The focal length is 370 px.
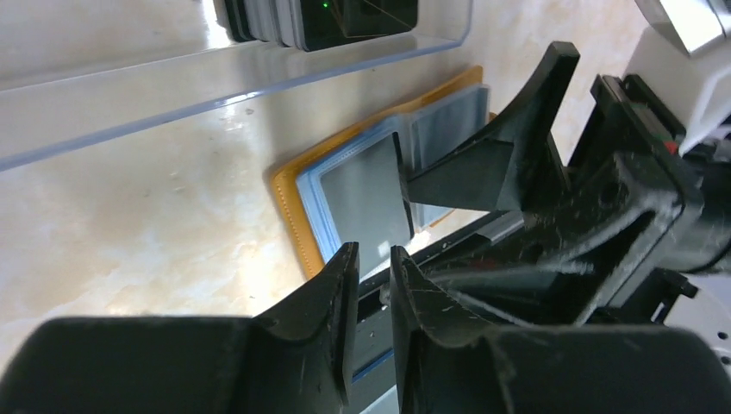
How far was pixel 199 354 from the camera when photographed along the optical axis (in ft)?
0.114

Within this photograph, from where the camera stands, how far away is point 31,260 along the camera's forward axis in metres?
0.130

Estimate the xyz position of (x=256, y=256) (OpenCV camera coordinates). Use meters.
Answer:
(-0.060, 0.026, 0.195)

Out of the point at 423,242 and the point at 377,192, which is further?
the point at 423,242

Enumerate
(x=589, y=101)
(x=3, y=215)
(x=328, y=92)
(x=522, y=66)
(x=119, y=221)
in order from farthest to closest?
(x=589, y=101) → (x=522, y=66) → (x=328, y=92) → (x=119, y=221) → (x=3, y=215)

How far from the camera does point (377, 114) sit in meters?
0.209

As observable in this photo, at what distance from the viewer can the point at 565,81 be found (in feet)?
0.589

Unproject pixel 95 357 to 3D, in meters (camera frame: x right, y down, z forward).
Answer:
(-0.024, 0.013, 0.032)

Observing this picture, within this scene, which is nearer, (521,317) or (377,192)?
(521,317)

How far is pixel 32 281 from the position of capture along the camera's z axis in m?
0.133

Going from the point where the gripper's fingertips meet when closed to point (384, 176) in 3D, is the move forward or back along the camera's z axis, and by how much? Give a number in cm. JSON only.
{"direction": "forward", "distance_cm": 7.0}

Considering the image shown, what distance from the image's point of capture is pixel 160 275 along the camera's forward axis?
164 millimetres

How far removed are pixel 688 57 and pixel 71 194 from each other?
220mm

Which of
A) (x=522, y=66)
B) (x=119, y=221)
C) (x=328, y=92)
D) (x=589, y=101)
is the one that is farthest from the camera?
(x=589, y=101)

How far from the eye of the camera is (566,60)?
0.173m

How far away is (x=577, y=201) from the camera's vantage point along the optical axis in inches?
5.00

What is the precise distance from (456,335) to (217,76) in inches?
5.18

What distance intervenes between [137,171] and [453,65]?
186 mm

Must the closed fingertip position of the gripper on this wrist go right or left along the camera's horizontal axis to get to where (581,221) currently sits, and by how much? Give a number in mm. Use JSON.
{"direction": "right", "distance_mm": 70}

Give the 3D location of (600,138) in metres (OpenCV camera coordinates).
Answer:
(0.093, -0.028, 0.151)

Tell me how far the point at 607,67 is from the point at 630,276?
0.372 metres

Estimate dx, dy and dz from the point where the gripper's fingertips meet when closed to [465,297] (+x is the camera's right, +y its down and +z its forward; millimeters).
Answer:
(40, 19, 9)

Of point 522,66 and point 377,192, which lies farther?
point 522,66

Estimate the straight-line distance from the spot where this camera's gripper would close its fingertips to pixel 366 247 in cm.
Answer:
8.6

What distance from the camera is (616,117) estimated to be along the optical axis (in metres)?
0.141

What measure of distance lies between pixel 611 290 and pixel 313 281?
10.2cm

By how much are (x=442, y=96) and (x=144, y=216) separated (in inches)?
7.06
